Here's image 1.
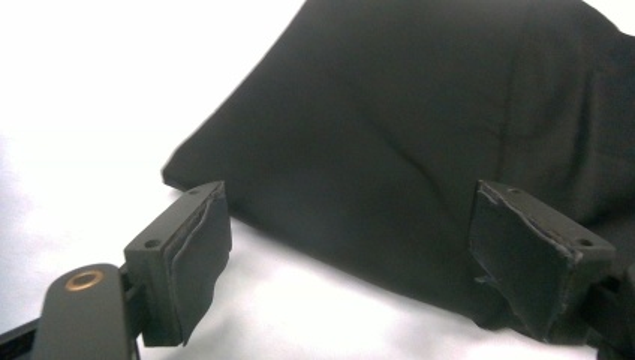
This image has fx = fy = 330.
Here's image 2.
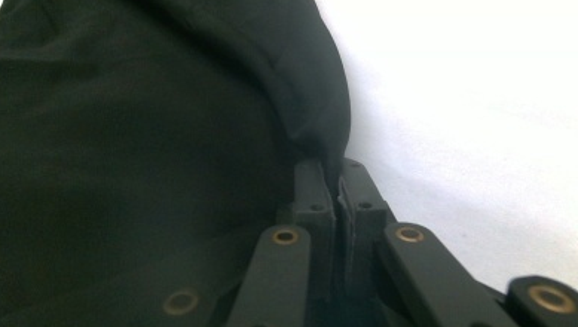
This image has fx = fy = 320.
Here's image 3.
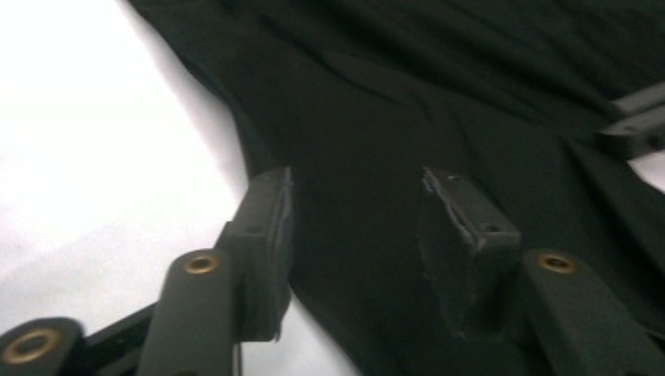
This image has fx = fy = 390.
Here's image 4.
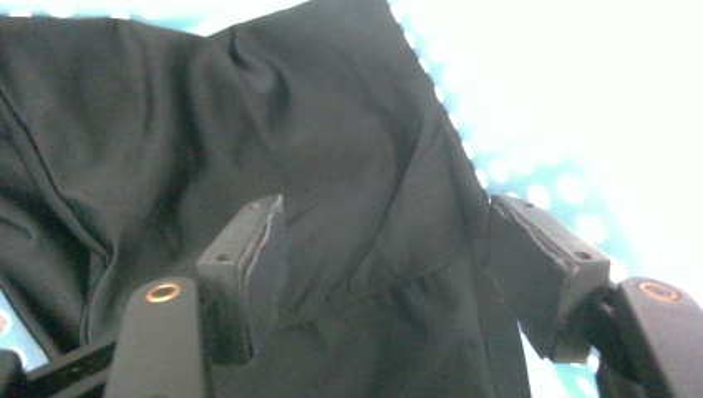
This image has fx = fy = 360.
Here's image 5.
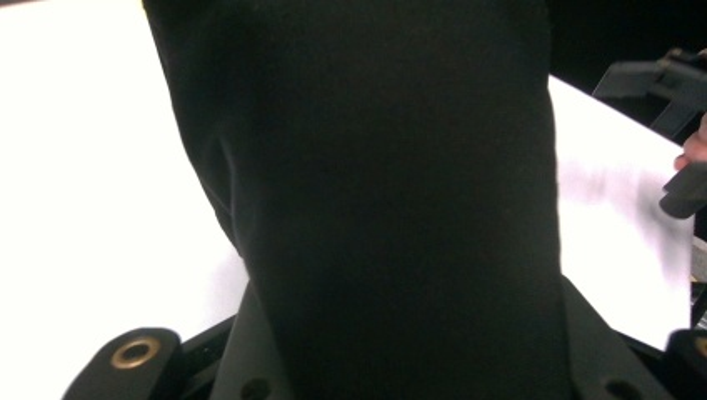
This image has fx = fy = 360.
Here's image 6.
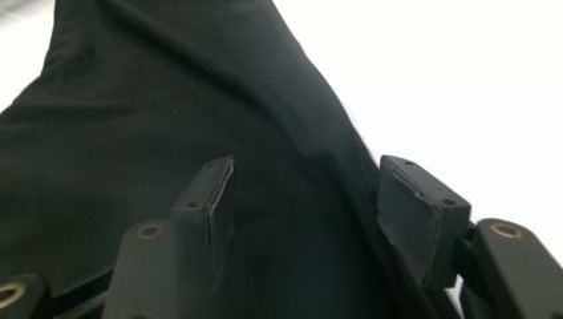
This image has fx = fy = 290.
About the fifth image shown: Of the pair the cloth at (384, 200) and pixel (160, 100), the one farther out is pixel (160, 100).
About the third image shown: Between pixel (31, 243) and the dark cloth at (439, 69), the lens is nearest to pixel (31, 243).
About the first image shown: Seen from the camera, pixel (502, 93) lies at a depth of 0.173 metres.
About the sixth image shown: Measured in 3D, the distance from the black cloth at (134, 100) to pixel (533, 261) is 0.206 metres.
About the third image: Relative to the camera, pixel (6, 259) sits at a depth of 0.111 metres.
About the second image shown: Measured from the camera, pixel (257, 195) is 0.140 metres away.
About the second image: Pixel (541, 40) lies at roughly 0.140 metres from the camera.
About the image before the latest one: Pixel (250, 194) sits 0.066 metres from the camera.
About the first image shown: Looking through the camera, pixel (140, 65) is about 0.143 metres away.
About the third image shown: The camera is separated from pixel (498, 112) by 0.198 metres.
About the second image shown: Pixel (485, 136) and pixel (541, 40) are 0.054 metres apart.
